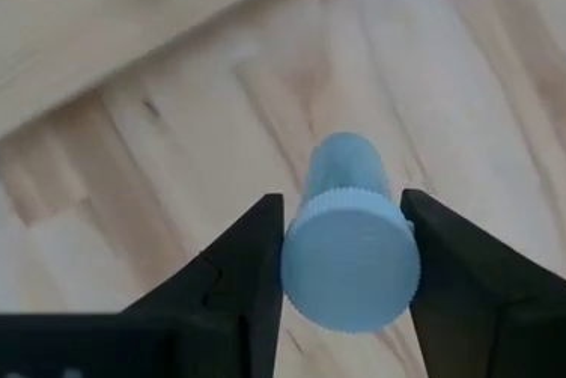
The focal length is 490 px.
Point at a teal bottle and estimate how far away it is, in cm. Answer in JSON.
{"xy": [345, 235], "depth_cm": 8.4}
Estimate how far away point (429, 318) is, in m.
0.085
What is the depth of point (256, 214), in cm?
9.3
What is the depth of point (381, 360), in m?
0.302
